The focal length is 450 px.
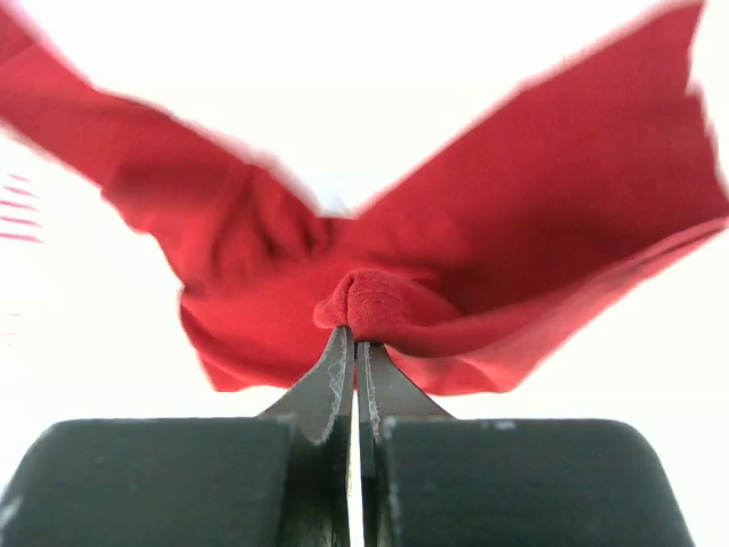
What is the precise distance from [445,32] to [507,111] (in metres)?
0.102

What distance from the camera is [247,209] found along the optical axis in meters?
0.395

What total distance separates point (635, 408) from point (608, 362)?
0.105 feet

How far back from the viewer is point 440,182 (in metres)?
0.343

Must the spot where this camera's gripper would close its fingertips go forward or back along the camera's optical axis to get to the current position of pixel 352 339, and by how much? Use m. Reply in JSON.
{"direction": "back", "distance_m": 0.019}

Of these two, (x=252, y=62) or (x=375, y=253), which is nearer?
(x=375, y=253)

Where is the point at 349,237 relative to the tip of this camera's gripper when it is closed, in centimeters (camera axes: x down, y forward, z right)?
(-5.2, 22.7, -0.9)

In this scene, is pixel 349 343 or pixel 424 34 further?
pixel 424 34

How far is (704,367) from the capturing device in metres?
0.270

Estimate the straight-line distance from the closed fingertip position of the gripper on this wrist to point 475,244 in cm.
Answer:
20.7

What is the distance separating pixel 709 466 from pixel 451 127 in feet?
0.950

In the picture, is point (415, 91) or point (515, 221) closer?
point (515, 221)

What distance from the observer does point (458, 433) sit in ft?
0.109

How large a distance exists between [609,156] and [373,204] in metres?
0.175

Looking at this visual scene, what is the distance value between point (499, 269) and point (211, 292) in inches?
10.43

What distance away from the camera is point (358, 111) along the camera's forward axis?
1.364 feet

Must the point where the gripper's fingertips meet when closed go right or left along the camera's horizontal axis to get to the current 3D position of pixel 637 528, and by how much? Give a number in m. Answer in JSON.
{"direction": "right", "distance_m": 0.020}

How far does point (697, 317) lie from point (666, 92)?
14.5cm

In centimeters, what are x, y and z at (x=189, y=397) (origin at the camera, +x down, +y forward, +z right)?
(13.7, 49.6, -19.3)

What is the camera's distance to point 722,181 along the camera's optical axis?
26.9cm

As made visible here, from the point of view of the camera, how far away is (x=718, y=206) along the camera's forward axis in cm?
26.9

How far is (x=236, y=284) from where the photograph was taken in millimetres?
411

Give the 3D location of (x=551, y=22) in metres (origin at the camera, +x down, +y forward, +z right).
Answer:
(-0.188, 0.329, 0.141)

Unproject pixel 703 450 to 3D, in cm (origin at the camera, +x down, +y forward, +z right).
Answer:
(10.7, 26.8, 20.7)

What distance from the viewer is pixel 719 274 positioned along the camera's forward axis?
270mm

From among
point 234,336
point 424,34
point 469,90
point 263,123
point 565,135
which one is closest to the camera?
point 565,135

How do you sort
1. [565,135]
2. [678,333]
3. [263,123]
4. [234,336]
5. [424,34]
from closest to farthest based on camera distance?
[678,333] → [565,135] → [424,34] → [234,336] → [263,123]
